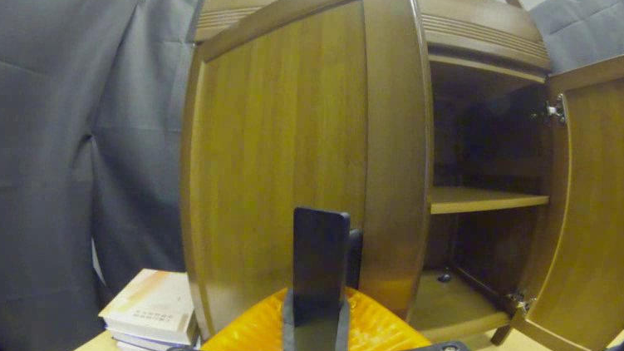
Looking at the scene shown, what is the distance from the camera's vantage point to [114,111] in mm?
772

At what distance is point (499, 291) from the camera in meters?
0.42

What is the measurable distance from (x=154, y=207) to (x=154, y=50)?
71.5 centimetres

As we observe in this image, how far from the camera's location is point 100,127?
748mm

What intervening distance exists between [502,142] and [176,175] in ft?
3.25

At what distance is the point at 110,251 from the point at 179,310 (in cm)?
58.6

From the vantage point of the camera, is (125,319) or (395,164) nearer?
(395,164)

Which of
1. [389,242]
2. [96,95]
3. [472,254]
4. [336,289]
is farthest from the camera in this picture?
[96,95]

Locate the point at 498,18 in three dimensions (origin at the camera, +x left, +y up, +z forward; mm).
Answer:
(-332, 303, 301)

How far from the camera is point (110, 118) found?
0.77 meters

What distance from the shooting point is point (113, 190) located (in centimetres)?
77.7

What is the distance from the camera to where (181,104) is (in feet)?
2.86

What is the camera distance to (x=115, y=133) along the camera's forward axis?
0.78 meters

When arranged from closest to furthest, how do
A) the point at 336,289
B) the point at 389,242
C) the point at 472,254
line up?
the point at 336,289 → the point at 389,242 → the point at 472,254

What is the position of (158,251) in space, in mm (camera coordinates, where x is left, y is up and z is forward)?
(580, -339, 855)

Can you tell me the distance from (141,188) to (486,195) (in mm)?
1016

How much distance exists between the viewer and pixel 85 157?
2.246 feet

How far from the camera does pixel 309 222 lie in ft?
0.39

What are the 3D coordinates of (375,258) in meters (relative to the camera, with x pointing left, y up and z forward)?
(-0.035, -0.052, 0.137)

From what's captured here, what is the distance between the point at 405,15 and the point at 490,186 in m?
0.56

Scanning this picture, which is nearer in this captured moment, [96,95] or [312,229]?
[312,229]

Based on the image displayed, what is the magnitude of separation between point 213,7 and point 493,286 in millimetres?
825

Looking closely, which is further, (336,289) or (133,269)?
(133,269)
